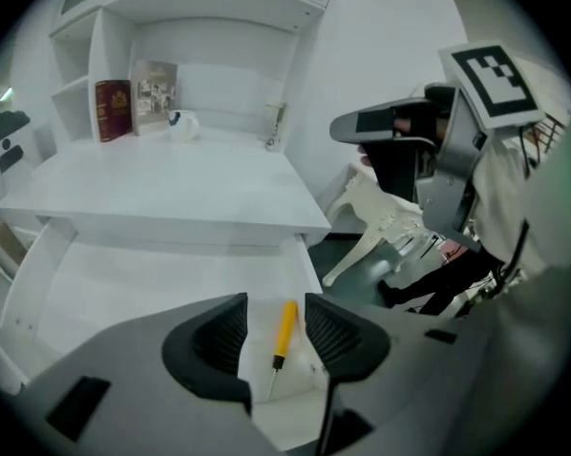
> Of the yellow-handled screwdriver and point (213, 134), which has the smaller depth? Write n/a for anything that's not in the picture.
the yellow-handled screwdriver
